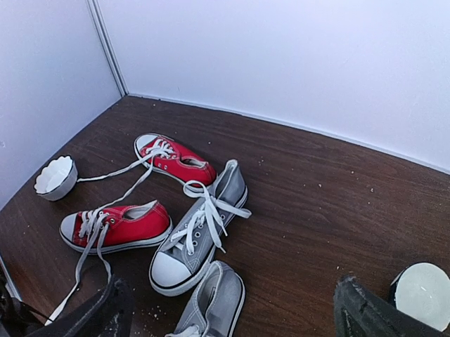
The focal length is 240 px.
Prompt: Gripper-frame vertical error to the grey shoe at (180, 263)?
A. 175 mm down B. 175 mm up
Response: A. 175 mm down

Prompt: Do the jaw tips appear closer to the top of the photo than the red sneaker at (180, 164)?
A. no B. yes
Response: A. no

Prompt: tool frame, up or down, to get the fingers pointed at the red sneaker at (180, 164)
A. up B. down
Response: B. down

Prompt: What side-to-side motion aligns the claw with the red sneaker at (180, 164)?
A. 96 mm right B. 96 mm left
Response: B. 96 mm left

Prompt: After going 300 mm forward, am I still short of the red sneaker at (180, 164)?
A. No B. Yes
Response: B. Yes

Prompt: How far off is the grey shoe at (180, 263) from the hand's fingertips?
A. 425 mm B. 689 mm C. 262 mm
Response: C. 262 mm

